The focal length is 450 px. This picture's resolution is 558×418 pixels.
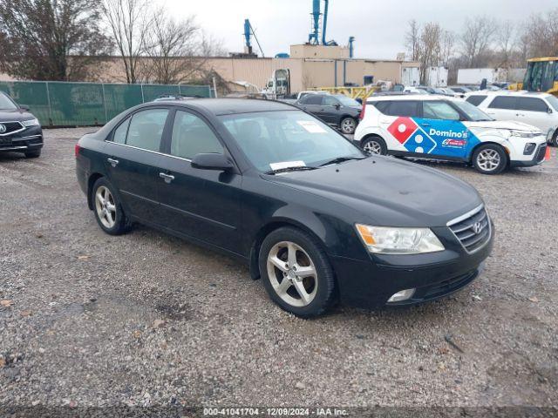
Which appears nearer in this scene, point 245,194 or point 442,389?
point 442,389

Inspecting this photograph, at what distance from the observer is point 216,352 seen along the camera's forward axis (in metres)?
3.09

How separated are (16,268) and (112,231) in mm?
1131

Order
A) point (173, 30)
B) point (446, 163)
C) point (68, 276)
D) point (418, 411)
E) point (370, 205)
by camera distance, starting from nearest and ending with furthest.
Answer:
point (418, 411), point (370, 205), point (68, 276), point (446, 163), point (173, 30)

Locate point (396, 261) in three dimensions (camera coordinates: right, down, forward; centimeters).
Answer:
(77, 35, 297)

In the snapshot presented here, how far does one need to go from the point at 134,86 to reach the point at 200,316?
67.3 feet

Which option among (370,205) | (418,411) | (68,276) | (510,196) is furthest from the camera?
(510,196)

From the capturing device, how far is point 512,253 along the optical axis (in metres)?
4.82

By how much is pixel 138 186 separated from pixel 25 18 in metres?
21.7

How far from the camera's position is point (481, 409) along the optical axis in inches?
100

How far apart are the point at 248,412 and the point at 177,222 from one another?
224cm

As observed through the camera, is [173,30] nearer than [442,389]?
No

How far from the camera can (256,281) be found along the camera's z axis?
414 centimetres

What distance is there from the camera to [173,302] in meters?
3.78

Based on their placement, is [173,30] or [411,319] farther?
[173,30]

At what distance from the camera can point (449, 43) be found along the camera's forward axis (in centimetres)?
7544

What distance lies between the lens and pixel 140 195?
472cm

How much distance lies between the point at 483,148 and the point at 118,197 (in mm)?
7652

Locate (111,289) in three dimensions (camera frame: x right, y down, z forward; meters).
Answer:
(-1.49, 0.72, 4.01)

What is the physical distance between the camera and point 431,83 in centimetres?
5247

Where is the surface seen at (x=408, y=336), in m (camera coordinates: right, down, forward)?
(0.93, 0.92, 3.25)

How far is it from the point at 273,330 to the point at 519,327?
183 centimetres

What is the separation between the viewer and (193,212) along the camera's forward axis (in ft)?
13.6
